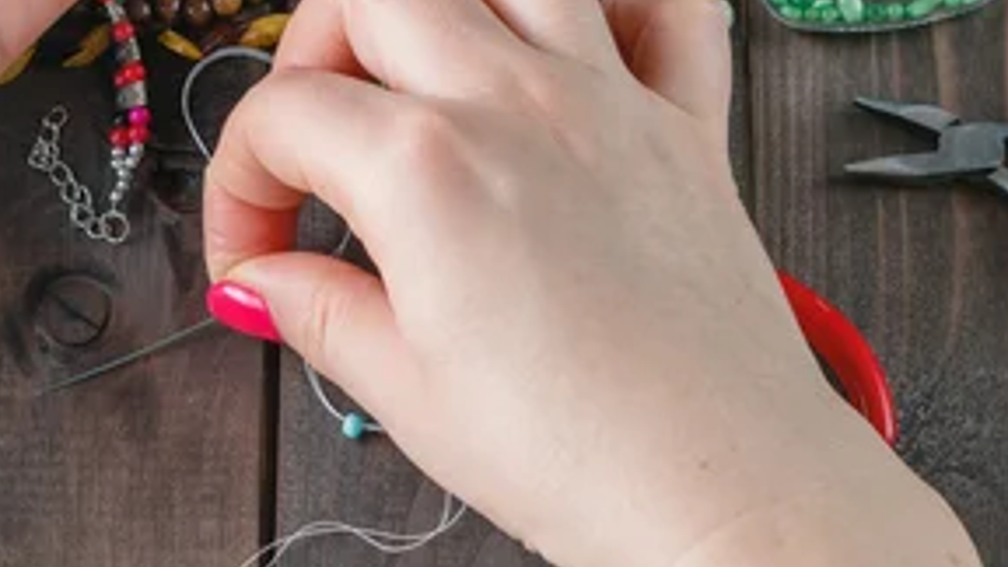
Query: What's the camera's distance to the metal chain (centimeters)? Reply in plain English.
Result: Roughly 83.8 cm from the viewpoint.
